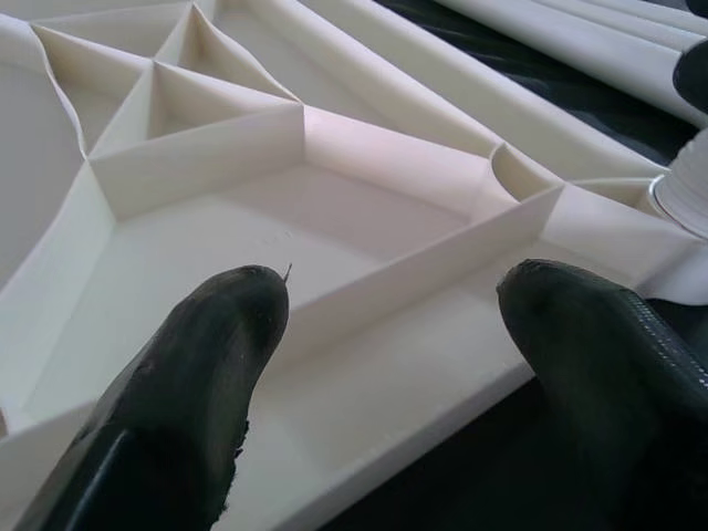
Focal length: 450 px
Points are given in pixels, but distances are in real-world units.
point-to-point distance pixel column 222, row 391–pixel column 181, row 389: 0.8 cm
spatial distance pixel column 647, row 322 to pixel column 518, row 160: 17.7 cm
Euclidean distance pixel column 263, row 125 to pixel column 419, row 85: 10.0 cm
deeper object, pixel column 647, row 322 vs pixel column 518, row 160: pixel column 518, row 160
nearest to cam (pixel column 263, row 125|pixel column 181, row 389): pixel column 181, row 389
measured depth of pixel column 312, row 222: 22.6 cm
